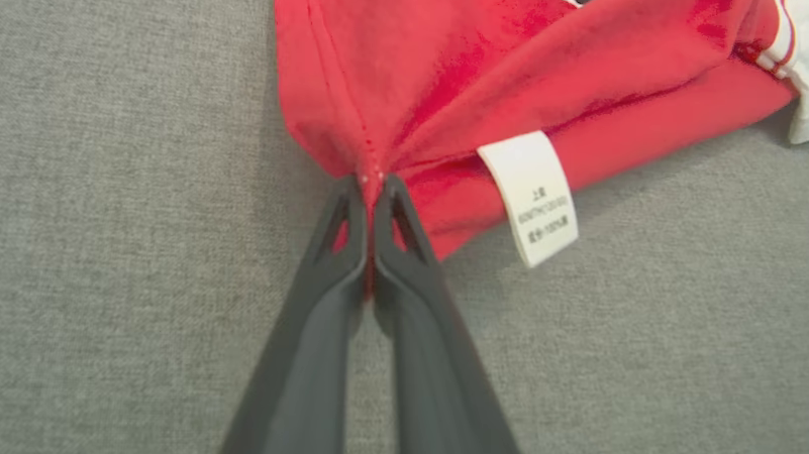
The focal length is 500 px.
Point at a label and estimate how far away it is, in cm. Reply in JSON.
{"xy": [521, 159], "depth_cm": 14.8}
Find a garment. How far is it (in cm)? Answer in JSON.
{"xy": [486, 23], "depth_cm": 20.0}
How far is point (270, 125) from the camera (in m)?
0.165
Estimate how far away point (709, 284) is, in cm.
18.5
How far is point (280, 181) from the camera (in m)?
0.155
